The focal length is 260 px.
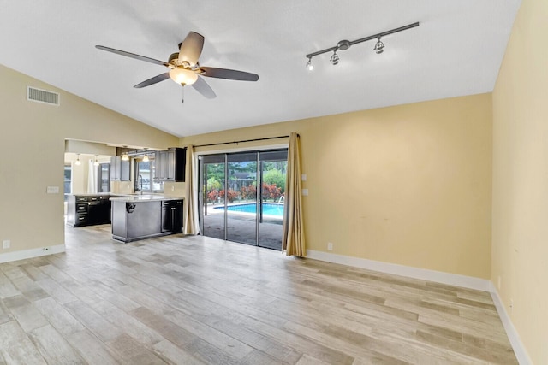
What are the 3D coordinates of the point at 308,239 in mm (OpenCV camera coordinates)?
(662, 1094, 4922)

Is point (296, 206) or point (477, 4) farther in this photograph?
point (296, 206)

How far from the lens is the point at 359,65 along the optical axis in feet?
10.7

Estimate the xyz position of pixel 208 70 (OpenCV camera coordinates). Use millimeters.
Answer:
(-698, -1196, 2750)

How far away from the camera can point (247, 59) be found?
11.1ft

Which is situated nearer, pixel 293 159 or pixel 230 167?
pixel 293 159

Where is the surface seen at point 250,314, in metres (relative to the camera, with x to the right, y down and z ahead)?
(-0.25, 1.42, 2.76)

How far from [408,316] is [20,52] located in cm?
642

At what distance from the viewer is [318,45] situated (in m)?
2.95

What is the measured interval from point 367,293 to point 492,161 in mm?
2352

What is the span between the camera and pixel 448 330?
2514 mm

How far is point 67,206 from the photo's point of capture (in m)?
8.24

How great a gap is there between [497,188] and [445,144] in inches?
33.6

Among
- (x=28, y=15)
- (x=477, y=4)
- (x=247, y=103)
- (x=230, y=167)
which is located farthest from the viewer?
(x=230, y=167)

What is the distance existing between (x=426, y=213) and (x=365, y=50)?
96.3 inches

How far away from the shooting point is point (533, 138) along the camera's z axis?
1.94 meters

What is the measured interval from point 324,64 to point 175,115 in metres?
3.80

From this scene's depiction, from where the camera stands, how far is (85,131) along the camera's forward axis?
17.9 feet

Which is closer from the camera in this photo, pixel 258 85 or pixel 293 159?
pixel 258 85

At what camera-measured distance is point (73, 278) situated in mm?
3717

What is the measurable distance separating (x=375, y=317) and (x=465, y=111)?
296 centimetres

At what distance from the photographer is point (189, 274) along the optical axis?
3.93m

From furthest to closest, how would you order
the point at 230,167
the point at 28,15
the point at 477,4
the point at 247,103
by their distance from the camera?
the point at 230,167 > the point at 247,103 > the point at 28,15 > the point at 477,4
